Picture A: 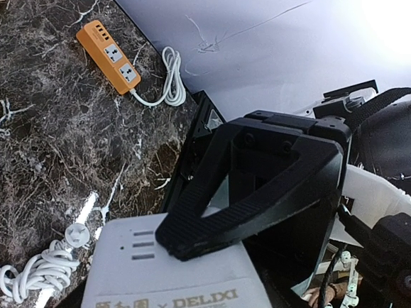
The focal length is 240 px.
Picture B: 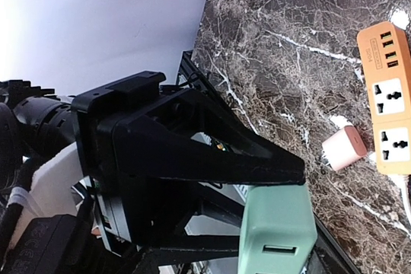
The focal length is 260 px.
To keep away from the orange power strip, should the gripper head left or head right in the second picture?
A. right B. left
B.
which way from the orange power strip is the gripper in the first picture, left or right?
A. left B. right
B.
